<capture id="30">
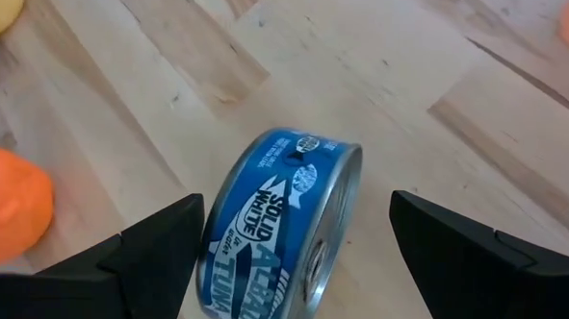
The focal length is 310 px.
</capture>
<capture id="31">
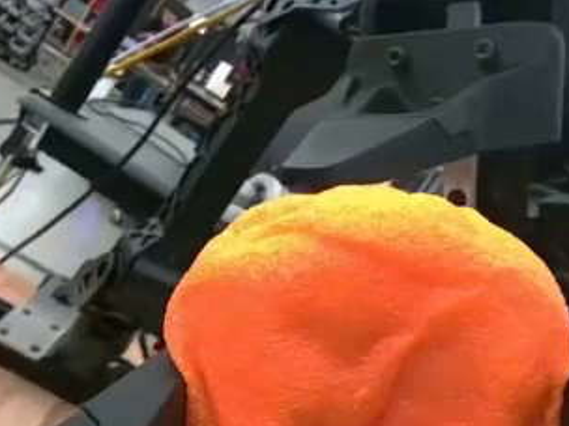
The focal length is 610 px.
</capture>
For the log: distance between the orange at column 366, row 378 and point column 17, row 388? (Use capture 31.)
approx 519 millimeters

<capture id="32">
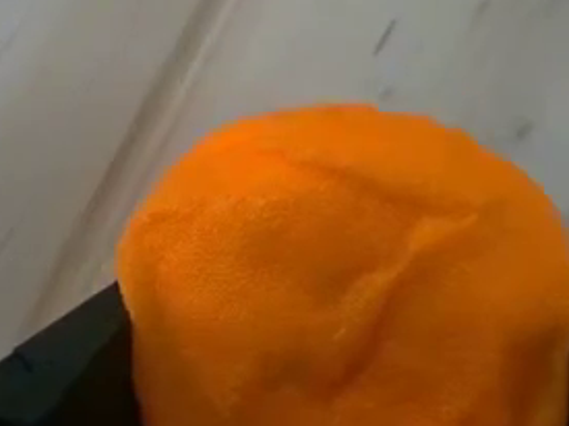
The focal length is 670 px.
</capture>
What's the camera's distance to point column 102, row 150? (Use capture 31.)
880 millimeters, roughly.

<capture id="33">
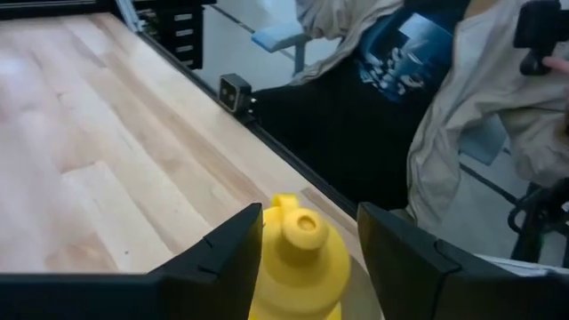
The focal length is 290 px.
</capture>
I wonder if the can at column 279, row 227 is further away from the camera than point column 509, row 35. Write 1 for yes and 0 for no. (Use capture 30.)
0

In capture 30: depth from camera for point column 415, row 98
It's roughly 170 millimeters from the lens.

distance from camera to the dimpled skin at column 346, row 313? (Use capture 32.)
About 82 millimeters from the camera.

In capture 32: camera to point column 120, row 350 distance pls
Its depth is about 80 millimeters.

